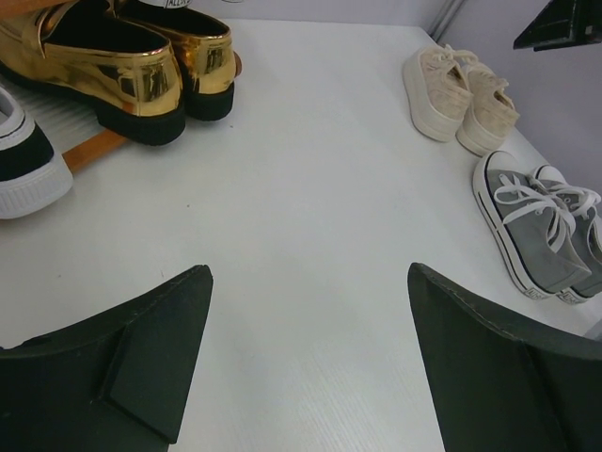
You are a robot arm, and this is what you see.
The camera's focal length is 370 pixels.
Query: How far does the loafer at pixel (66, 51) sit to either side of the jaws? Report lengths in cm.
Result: left: 23.1 cm
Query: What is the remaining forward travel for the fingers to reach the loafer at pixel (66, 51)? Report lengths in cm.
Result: 26.6 cm
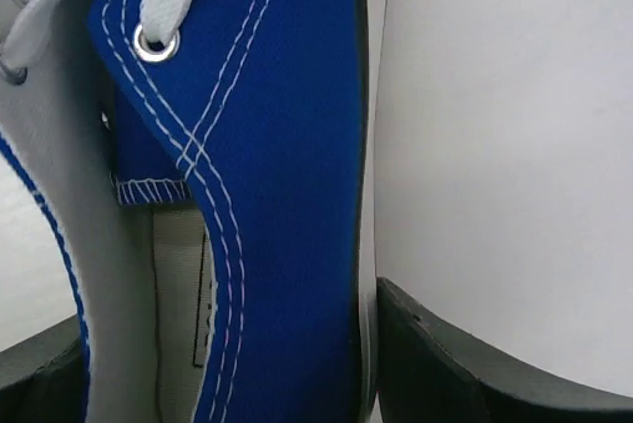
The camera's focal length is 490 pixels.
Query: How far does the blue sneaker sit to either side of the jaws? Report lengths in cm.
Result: left: 1.3 cm
